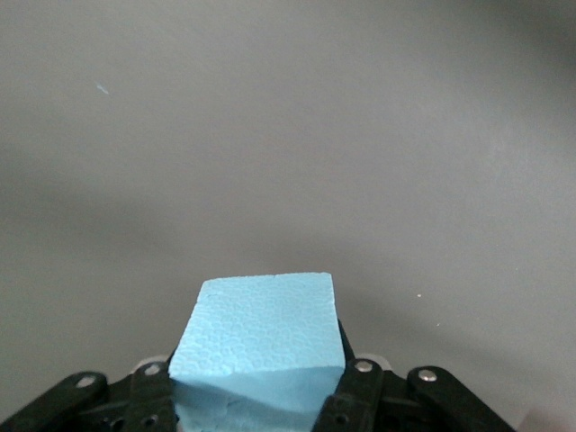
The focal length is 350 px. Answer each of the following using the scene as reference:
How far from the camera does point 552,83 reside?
373mm

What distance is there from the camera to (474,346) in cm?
45.7

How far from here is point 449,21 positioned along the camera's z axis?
350 millimetres

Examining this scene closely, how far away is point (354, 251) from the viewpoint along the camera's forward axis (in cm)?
41.0

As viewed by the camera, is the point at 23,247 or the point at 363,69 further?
the point at 23,247

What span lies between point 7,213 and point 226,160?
0.795ft

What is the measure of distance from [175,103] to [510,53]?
0.352 m

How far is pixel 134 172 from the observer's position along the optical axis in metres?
0.369

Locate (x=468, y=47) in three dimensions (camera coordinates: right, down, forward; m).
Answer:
(0.184, -0.179, 0.358)

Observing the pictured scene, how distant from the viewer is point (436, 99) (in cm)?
36.9

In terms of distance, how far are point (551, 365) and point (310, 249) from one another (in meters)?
0.379

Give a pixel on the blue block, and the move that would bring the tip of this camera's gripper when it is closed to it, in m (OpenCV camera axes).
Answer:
(256,346), offset (-0.002, -0.018, -0.042)

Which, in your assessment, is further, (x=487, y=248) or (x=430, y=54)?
(x=487, y=248)

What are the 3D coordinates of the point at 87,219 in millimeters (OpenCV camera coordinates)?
(-222, -1, 379)

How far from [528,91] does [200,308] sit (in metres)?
0.413

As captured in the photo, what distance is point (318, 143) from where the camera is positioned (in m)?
0.374

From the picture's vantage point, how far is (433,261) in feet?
1.378

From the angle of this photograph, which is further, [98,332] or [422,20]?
[98,332]
